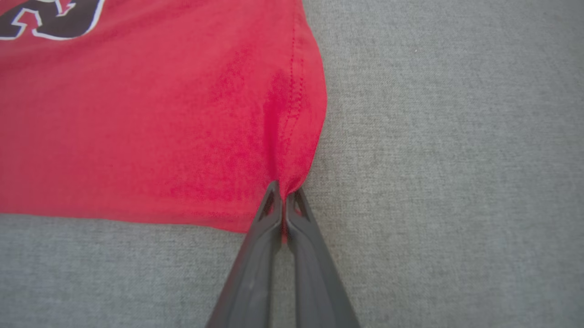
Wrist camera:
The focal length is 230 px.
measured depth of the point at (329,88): 0.117 metres
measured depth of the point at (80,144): 0.104 metres
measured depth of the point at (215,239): 0.095 metres
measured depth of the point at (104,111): 0.109 metres
